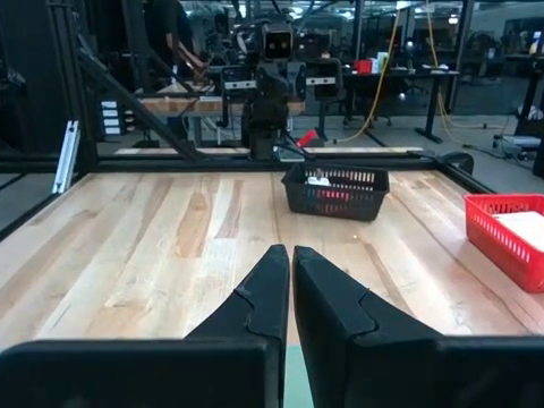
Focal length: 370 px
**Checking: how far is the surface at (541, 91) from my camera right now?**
3790 millimetres

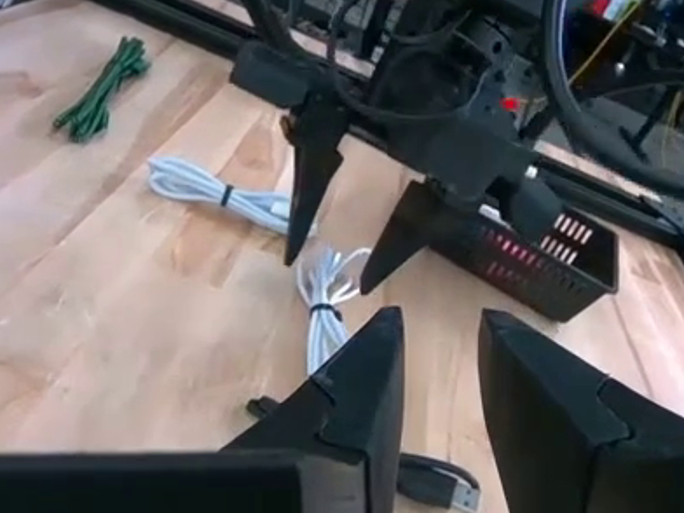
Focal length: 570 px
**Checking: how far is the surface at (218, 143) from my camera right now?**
459 millimetres

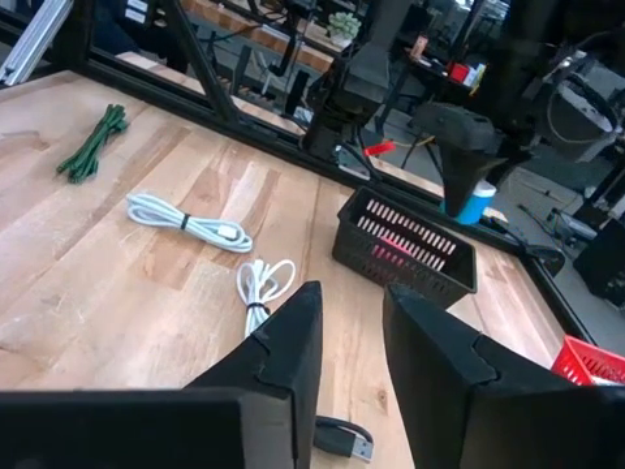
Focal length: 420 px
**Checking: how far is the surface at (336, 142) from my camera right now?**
608 millimetres

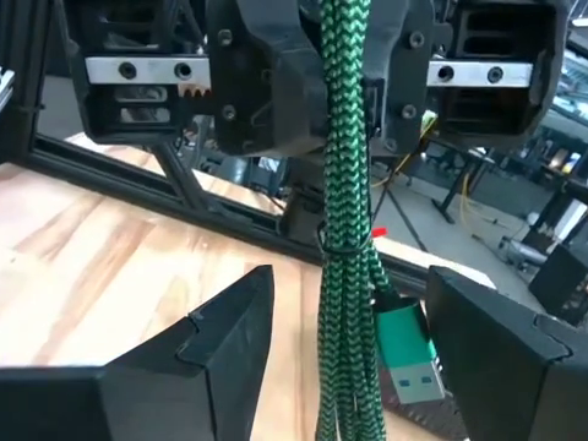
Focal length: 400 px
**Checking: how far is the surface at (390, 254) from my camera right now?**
619 millimetres

